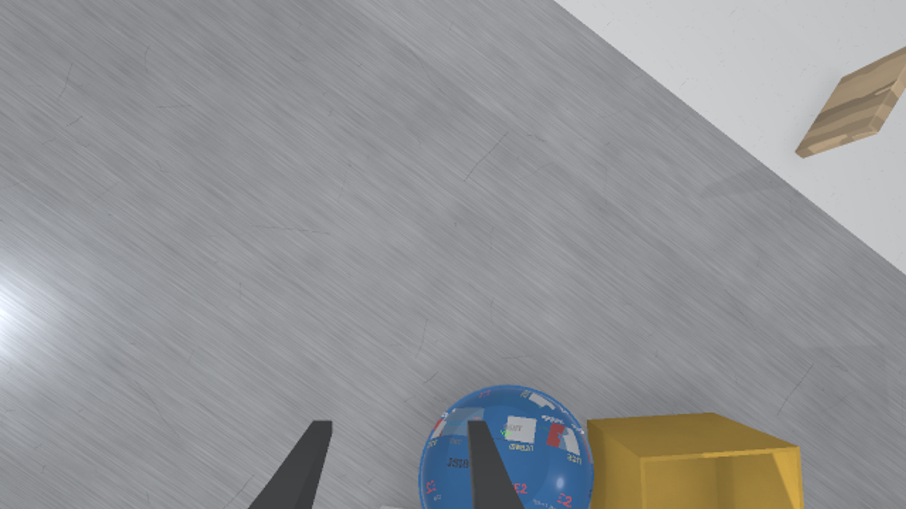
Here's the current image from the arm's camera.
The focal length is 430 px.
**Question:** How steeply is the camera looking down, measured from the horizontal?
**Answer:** 82°

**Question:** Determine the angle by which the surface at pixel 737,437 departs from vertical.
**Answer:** 0°

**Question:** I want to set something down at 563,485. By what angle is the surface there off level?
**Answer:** 45°

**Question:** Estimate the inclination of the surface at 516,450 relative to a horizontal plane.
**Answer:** 0°

